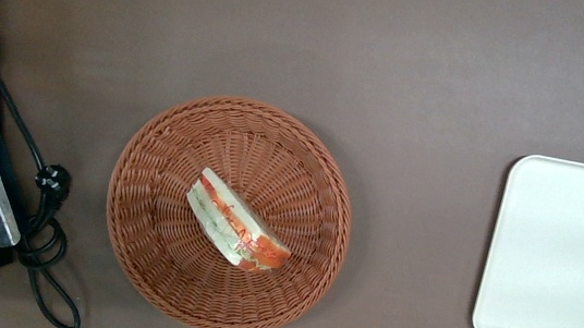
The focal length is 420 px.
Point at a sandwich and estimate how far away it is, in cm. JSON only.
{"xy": [241, 235], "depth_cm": 44.5}
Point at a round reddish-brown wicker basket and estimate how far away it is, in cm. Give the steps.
Position in the image: (259, 150)
Edges: (108, 215), (350, 215)
Size in the image = 350 - 108 = 242 px
Physical size ~ 28.7 cm
Depth = focal length * physical size / size in the image = 420 * 28.7 / 242 = 49.8 cm
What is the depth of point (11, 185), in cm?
52.1
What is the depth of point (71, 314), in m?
0.587
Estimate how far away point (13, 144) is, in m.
0.532
